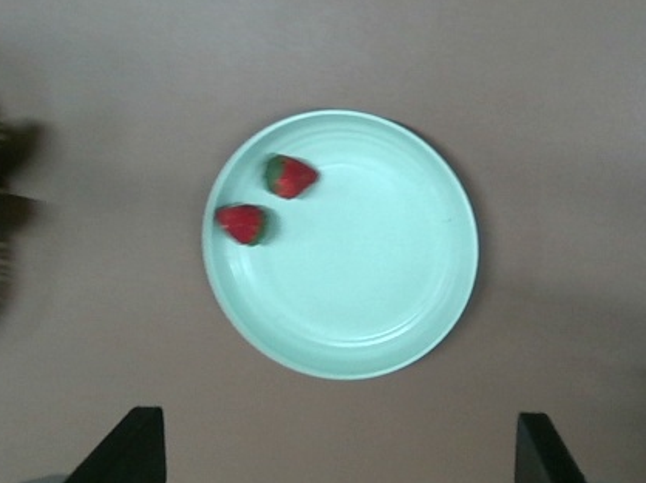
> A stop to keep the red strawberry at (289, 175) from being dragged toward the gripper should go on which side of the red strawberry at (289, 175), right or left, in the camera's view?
Right
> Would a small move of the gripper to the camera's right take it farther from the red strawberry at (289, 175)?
Yes
